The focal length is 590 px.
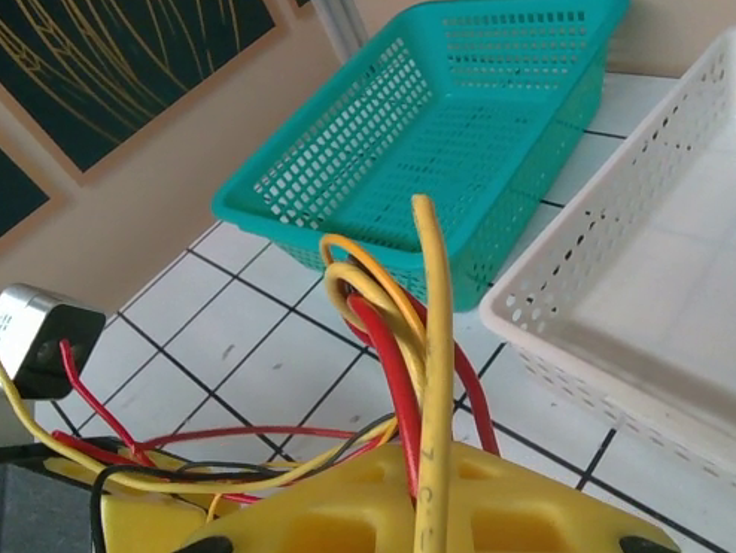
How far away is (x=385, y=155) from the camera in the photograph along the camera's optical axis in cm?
64.1

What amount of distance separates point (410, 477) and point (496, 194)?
0.33 m

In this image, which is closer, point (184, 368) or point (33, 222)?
point (184, 368)

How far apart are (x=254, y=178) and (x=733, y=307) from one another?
400mm

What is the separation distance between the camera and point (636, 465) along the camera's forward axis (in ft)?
1.10

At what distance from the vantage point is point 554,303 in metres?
0.40

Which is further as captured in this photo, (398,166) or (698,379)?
(398,166)

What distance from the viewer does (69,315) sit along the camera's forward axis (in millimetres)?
259

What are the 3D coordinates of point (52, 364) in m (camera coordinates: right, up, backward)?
(-0.133, -0.037, -0.260)

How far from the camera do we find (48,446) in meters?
0.25

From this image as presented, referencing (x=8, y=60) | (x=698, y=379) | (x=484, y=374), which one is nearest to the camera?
(x=698, y=379)

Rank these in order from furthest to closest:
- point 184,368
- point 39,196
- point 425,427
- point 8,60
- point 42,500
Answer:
point 39,196
point 8,60
point 184,368
point 42,500
point 425,427

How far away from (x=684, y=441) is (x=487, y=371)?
0.542 feet

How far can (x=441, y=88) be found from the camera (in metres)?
0.68

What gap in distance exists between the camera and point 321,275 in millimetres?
566

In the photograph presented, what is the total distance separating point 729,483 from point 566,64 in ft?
1.38

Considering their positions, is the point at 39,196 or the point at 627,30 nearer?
the point at 627,30

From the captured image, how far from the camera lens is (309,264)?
552mm

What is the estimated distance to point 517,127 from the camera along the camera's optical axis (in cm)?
59.1

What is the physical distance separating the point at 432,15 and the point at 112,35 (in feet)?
1.15

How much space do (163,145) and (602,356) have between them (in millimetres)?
562

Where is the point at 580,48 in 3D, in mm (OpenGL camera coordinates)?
(205, 220, -547)

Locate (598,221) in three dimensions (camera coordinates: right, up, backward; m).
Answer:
(0.163, 0.039, -0.404)
